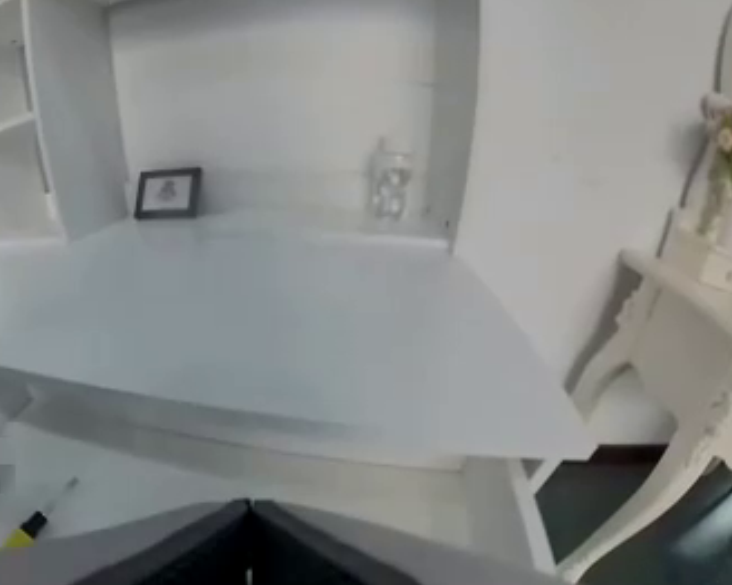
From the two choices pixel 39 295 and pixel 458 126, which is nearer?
pixel 39 295

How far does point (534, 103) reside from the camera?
1.999 feet

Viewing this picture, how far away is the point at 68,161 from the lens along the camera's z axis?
0.453 m

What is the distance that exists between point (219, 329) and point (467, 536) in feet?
0.950

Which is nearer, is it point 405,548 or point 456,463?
point 405,548

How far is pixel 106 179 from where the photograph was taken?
22.54 inches

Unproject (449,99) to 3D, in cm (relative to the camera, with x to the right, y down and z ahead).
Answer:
(15.2, -31.9, 55.3)

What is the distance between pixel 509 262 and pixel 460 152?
364 millimetres

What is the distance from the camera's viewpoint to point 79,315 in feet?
0.844

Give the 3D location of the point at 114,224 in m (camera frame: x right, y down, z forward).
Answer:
(-0.530, -0.167, 0.594)

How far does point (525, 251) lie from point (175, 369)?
776 millimetres

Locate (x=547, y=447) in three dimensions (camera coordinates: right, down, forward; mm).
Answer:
(124, 96, 208)

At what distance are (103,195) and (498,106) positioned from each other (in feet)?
2.681

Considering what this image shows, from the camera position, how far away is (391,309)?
13.66 inches

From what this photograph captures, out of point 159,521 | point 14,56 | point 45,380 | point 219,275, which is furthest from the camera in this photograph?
point 14,56

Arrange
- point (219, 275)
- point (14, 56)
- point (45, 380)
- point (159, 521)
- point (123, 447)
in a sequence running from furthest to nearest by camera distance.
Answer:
point (14, 56) → point (219, 275) → point (123, 447) → point (45, 380) → point (159, 521)

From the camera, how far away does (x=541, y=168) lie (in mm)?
693

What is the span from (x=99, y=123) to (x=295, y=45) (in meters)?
0.437

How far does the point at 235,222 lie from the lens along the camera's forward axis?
0.581m

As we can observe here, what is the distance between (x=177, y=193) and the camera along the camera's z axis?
2.096ft

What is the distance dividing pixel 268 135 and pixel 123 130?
349 mm

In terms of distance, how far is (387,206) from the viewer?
624 mm

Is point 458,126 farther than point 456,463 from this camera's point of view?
Yes
